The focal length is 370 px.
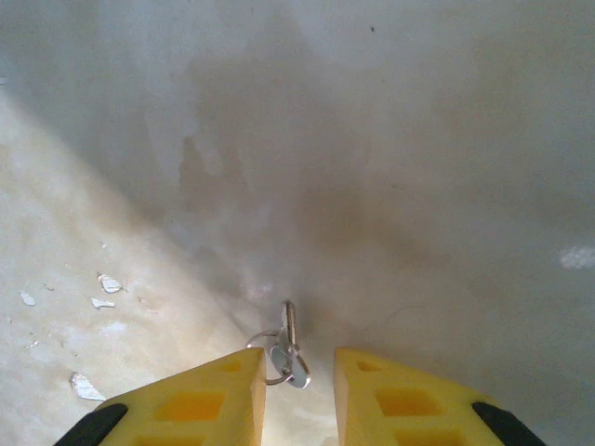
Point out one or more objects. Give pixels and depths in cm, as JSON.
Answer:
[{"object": "table", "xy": [418, 186], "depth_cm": 7.5}, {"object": "key", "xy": [286, 346], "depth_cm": 9.9}]

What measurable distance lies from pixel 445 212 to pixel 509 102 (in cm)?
2.3

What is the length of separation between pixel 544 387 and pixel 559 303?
21 mm

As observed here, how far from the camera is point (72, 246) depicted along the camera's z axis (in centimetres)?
12.0

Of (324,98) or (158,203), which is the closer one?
(324,98)

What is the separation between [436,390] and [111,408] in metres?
0.06

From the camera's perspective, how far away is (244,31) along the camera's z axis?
78mm

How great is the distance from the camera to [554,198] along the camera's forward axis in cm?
6.7

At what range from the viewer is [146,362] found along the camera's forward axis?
0.414ft

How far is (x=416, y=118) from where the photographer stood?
0.07m

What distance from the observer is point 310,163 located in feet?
0.27

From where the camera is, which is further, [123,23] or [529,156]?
[123,23]

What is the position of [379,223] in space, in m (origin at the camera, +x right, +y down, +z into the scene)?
(0.018, -0.001, 0.081)

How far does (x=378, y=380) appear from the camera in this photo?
7.2 cm

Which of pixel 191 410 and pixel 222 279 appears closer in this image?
pixel 191 410

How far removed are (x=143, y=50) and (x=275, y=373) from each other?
0.306 feet

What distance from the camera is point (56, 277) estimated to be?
129 millimetres

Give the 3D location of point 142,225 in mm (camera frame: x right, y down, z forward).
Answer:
(-45, 0, 106)
